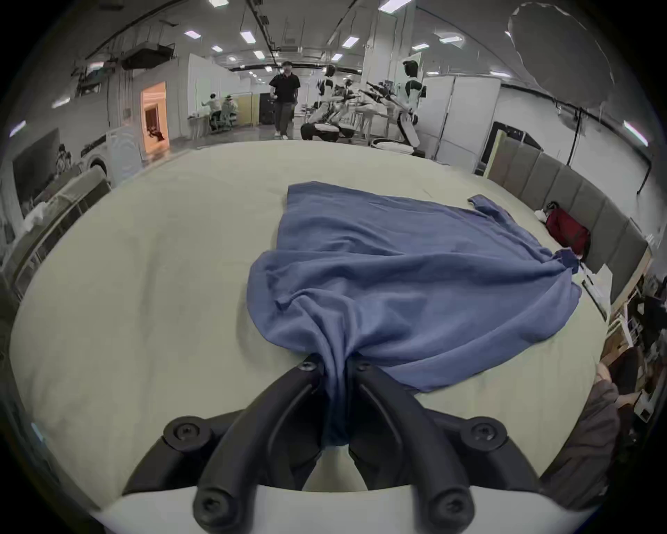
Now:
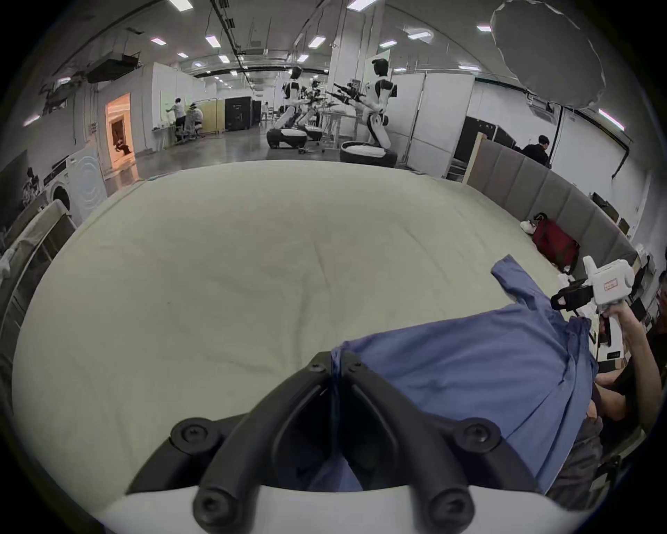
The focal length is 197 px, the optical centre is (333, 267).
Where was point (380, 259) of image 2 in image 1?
[395, 194]
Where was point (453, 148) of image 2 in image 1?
[481, 151]
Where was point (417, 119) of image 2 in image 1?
[446, 121]
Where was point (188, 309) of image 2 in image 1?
[244, 199]
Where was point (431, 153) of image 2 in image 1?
[459, 154]
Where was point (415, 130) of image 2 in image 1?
[444, 132]
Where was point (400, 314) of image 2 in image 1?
[407, 218]
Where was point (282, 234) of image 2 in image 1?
[319, 174]
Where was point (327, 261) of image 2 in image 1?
[353, 188]
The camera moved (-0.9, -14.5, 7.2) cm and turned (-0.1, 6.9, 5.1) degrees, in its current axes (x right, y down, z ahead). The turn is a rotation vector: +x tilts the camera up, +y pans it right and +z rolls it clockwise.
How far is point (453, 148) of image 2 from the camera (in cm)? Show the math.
In image 1: (481, 151)
Lens distortion: too large to triangulate
Depth: about 200.1 cm
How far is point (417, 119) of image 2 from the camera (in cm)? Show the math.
In image 1: (446, 121)
Lens distortion: too large to triangulate
Depth: about 240.9 cm
